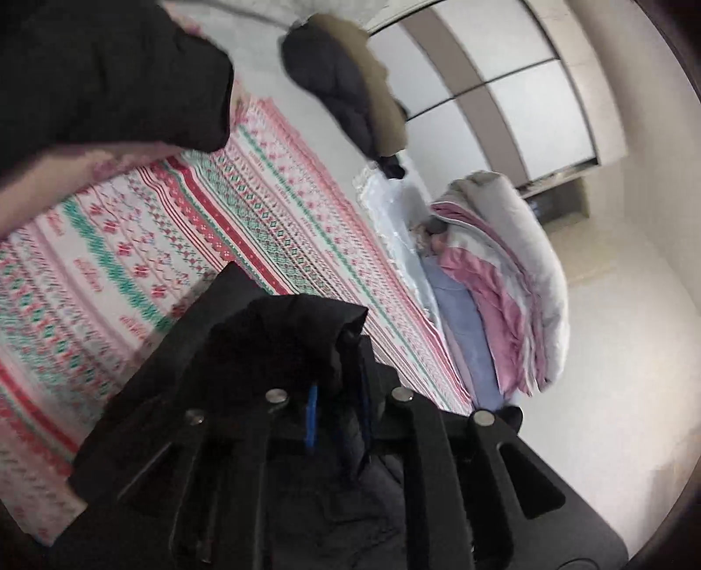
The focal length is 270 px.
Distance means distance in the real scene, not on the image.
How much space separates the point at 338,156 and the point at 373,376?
1.889 ft

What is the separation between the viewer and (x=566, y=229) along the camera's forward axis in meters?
2.281

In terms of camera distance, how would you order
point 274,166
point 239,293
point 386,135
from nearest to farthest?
point 239,293, point 274,166, point 386,135

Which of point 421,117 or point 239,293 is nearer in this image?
point 239,293

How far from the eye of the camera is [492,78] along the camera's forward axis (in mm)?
1397

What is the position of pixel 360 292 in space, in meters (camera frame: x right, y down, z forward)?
(0.035, 0.022, 0.475)

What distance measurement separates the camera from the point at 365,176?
64.9 centimetres

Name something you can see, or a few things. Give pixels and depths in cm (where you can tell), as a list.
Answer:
- large black garment (302,333)
- patterned bedspread (246,228): 30.1 cm
- tan hood (374,82): 64.5 cm

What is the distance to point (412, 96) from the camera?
65.12 inches

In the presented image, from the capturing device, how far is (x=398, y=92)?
165.9cm

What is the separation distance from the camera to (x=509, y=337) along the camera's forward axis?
2.650ft

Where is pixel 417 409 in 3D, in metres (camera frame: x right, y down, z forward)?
(0.023, 0.038, 0.072)

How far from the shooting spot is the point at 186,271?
218mm

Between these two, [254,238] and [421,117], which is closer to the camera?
[254,238]

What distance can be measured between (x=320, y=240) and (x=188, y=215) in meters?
0.224

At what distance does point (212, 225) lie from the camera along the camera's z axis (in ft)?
0.849

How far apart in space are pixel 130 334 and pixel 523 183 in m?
2.511

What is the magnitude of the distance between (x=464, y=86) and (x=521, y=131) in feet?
1.924
